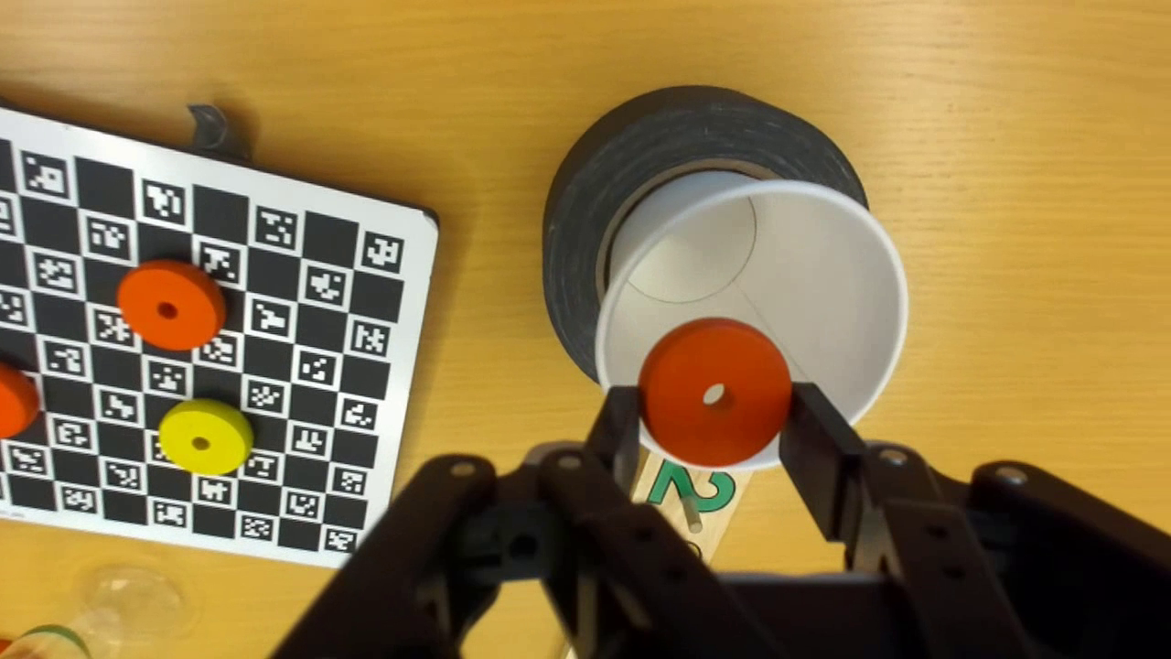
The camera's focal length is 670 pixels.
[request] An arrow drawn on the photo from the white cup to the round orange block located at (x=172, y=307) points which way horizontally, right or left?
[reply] Left.
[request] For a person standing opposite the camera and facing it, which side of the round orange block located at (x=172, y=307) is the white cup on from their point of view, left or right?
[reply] Left.
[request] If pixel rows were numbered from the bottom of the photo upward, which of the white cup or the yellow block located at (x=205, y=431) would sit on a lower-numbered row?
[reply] The yellow block.
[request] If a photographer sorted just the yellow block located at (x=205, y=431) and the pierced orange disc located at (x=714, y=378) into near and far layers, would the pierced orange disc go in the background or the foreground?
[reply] The foreground.
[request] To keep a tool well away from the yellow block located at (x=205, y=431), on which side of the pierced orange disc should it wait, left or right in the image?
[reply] Right.
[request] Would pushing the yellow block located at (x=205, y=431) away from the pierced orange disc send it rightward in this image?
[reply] No.
